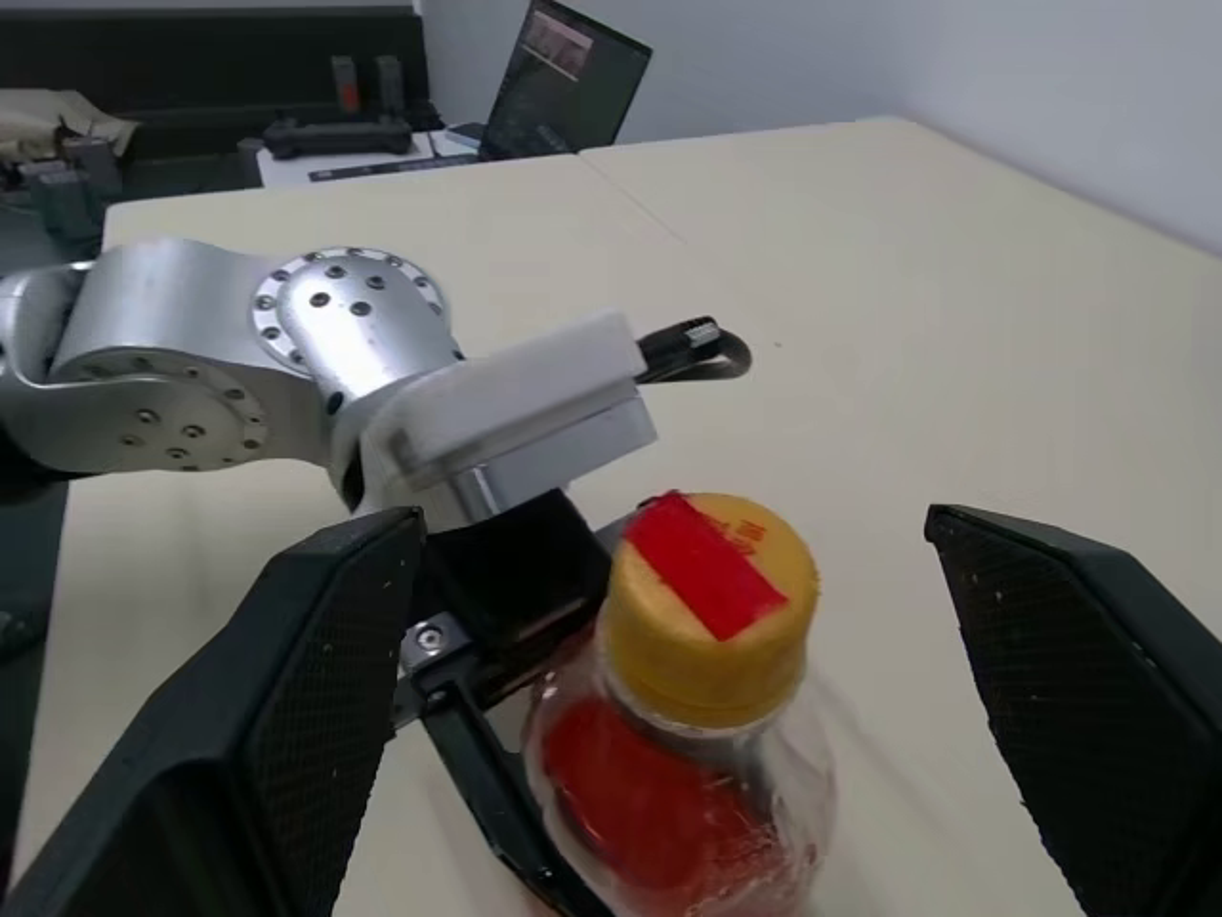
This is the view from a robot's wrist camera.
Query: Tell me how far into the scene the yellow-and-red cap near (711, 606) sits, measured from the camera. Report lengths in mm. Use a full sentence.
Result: Seen from the camera, the yellow-and-red cap near (711, 606) lies at a depth of 100 millimeters.
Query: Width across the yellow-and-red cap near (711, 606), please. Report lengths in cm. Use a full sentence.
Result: From the image, the width of the yellow-and-red cap near (711, 606) is estimated at 3 centimeters.
